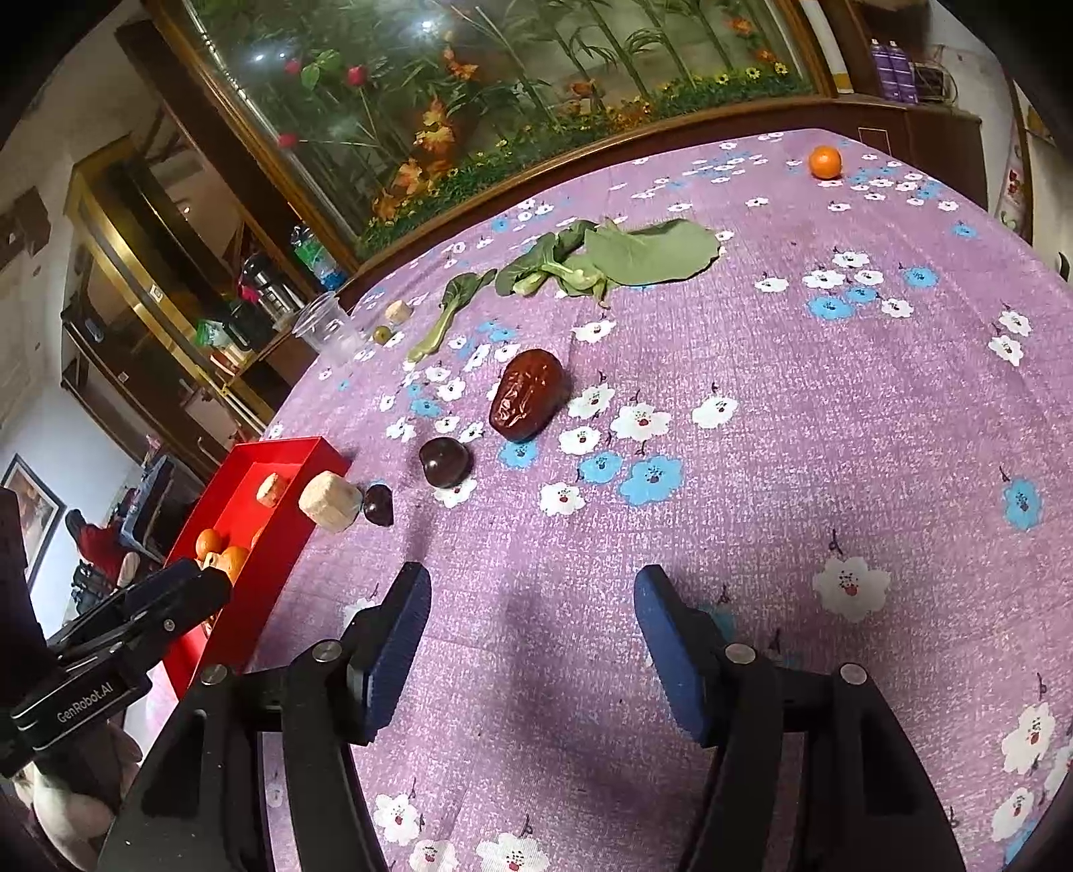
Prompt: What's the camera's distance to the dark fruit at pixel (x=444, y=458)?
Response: 21.0 cm

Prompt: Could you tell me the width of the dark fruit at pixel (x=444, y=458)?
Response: 2.5 cm

